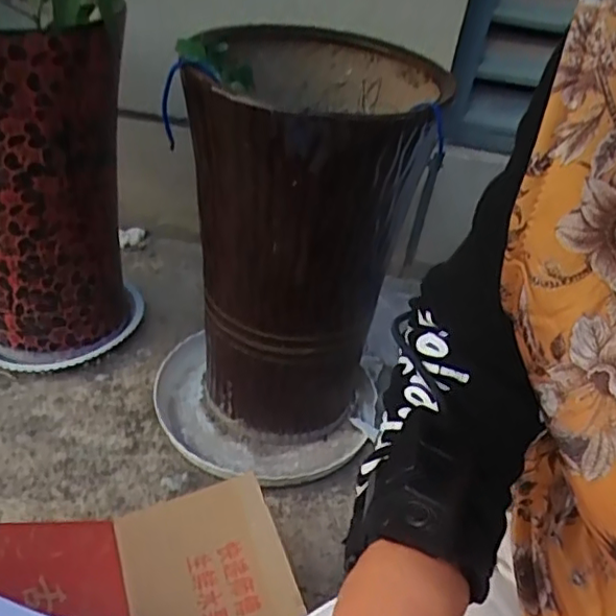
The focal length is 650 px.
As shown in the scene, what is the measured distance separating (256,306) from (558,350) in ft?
1.92

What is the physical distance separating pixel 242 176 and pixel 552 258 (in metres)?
0.49

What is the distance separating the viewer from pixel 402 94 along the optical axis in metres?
0.82

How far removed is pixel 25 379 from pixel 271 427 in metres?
0.39

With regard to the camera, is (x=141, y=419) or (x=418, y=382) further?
(x=141, y=419)

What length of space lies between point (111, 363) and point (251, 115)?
555 millimetres

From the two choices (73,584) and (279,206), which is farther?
(279,206)

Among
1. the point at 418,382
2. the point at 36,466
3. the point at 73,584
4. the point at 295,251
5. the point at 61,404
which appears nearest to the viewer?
the point at 418,382

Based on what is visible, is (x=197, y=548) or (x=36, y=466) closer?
(x=197, y=548)

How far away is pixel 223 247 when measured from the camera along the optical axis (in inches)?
29.91

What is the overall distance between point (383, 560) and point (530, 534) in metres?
0.19

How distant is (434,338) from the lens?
362mm

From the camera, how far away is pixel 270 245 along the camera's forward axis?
0.74 m

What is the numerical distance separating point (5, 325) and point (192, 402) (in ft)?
0.98

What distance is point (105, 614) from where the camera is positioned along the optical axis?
59.6 centimetres

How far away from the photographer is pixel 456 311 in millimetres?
364

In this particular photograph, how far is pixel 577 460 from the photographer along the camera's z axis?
0.23 m

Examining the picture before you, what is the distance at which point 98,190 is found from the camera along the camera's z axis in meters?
0.94

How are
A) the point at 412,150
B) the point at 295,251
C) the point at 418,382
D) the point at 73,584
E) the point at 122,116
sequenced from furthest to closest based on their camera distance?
the point at 122,116, the point at 295,251, the point at 412,150, the point at 73,584, the point at 418,382

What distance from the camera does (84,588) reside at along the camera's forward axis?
0.60 metres

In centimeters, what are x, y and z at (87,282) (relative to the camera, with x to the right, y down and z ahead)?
(-34.0, -3.9, 99.8)

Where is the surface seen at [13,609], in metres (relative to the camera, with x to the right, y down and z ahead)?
(-0.231, 0.236, 0.506)

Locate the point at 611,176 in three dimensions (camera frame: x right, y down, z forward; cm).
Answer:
(10.1, -4.4, 21.5)
